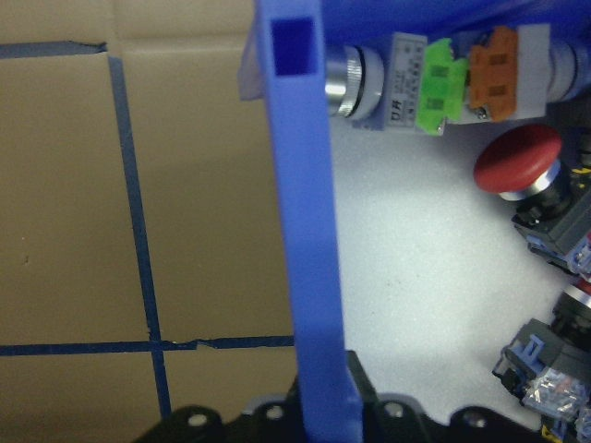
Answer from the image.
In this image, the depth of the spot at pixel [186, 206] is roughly 337 millimetres.
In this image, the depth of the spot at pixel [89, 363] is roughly 371 millimetres.
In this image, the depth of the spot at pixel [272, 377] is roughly 372 millimetres.
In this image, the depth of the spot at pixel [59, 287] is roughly 356 millimetres.
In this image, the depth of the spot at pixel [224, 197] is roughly 334 millimetres.
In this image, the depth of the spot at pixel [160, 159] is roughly 329 millimetres.
